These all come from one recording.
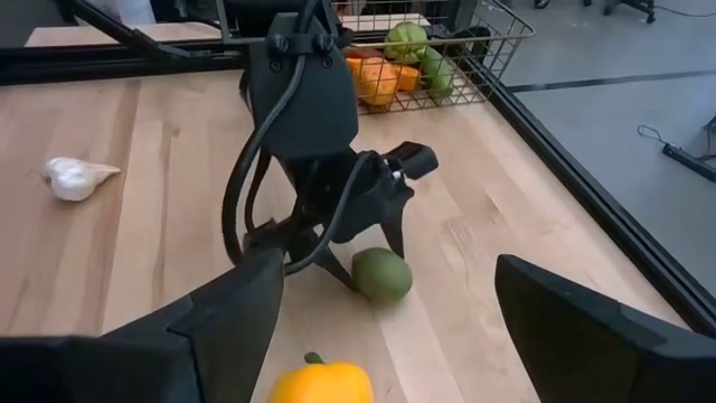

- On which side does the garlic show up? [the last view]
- Left
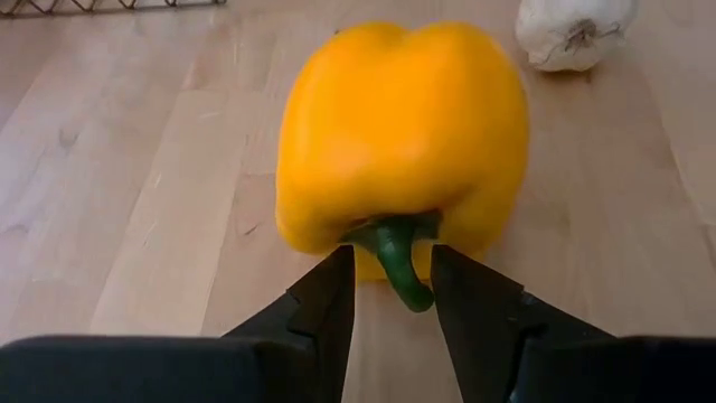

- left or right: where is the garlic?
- Right
